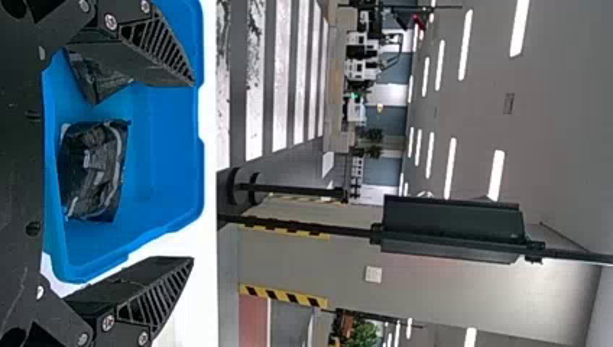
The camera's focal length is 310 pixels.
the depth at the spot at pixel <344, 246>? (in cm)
254.9 centimeters
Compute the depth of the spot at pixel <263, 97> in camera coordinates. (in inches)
120.5 inches
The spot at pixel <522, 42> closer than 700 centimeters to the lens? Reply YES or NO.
YES
